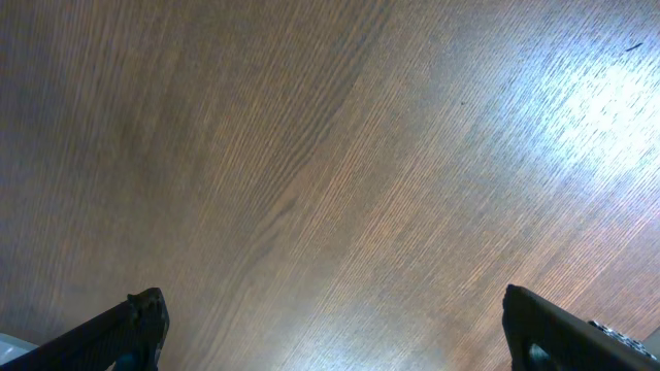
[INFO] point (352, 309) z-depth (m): 0.338
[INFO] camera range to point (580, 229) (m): 0.298
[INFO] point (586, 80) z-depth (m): 0.255
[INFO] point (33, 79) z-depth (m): 0.273
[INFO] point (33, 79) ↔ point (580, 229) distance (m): 0.486
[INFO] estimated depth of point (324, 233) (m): 0.310
